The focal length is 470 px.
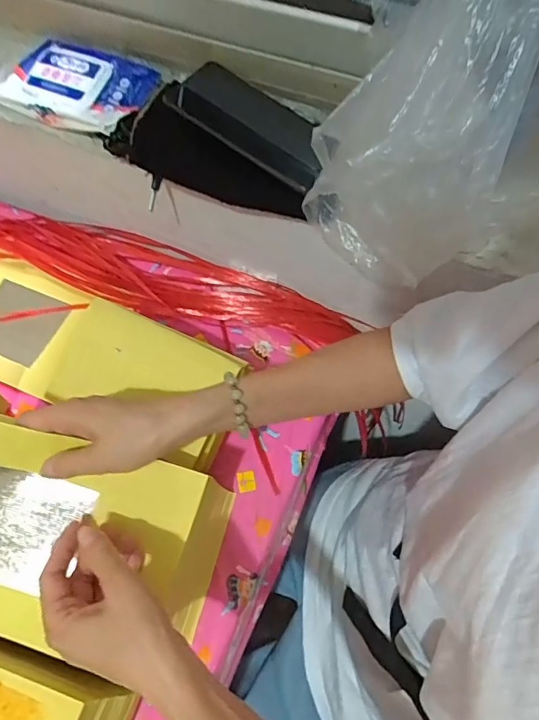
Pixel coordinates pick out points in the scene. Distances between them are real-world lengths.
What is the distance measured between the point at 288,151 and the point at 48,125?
255 mm

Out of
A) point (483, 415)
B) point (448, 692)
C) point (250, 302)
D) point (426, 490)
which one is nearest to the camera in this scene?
point (448, 692)

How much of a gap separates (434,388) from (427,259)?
100mm

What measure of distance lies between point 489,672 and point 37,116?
0.614 metres

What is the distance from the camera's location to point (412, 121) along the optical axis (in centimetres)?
30.1

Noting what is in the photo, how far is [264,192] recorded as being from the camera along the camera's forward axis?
0.443 m

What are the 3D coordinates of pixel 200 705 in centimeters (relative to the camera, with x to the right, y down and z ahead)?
(-4.1, 20.7, 26.7)

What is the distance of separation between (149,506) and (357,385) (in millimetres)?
198

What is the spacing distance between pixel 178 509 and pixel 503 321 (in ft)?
0.932

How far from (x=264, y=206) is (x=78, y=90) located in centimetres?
23.3

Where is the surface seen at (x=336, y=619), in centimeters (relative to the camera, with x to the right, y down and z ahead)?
(8.1, 31.7, 54.8)

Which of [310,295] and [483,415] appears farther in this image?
[310,295]

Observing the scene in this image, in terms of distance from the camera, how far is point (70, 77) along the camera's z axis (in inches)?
20.27

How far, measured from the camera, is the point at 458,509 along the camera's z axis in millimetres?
321

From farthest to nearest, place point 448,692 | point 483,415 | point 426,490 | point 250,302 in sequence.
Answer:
point 250,302, point 426,490, point 483,415, point 448,692

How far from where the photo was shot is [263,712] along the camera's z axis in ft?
1.860

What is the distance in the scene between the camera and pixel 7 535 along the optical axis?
0.365 meters

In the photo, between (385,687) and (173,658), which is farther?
(385,687)

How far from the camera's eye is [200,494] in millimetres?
383

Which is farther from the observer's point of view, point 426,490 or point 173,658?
point 426,490

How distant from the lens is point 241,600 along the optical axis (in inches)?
16.83

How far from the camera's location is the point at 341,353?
388 millimetres

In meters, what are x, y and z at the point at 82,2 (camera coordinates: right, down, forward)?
(-0.189, -0.359, 0.513)
